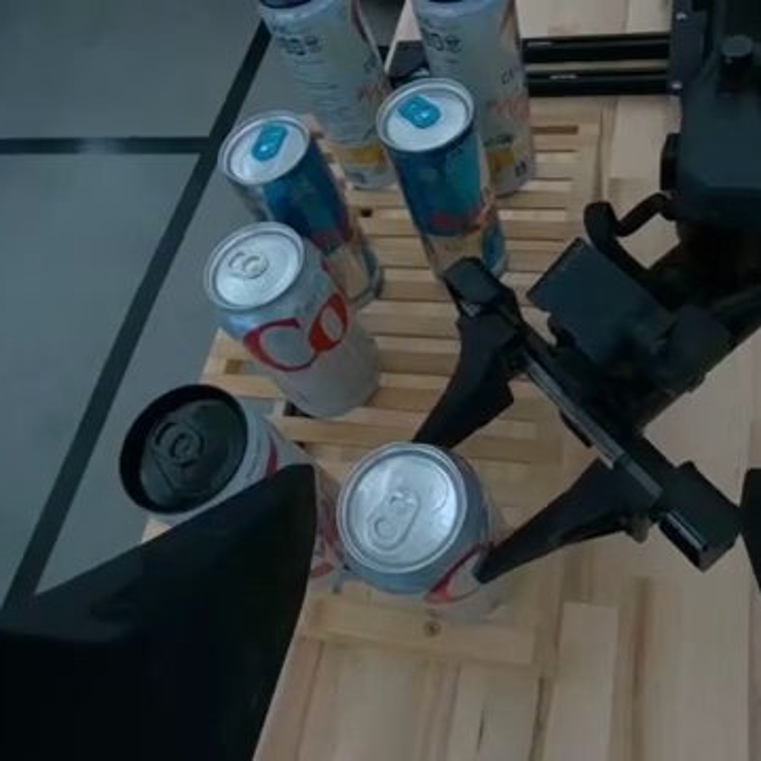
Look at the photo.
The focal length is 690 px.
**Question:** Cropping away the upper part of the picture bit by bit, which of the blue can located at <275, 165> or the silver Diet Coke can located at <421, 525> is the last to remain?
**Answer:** The silver Diet Coke can.

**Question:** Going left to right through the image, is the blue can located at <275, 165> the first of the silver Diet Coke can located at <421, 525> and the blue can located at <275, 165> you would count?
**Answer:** Yes.

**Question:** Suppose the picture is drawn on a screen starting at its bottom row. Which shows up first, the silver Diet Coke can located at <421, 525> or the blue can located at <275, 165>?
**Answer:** The silver Diet Coke can.

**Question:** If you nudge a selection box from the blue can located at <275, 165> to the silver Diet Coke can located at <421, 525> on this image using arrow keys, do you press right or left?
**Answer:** Right.

